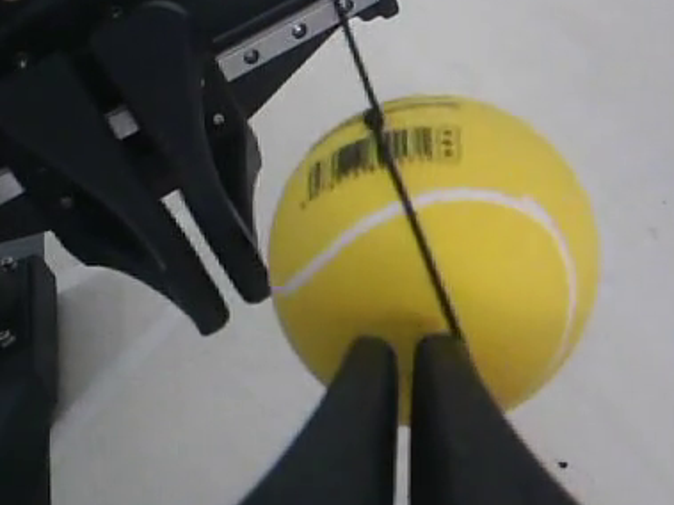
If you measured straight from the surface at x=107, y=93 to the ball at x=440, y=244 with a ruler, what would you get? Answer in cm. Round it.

About 13cm, straight-line.

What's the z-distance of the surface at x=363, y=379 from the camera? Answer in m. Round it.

Around 0.10m.

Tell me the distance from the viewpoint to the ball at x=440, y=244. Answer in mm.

The depth is 122mm.

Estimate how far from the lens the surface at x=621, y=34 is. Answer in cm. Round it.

57cm or so.

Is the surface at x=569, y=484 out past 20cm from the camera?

Yes

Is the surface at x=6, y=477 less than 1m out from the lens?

Yes

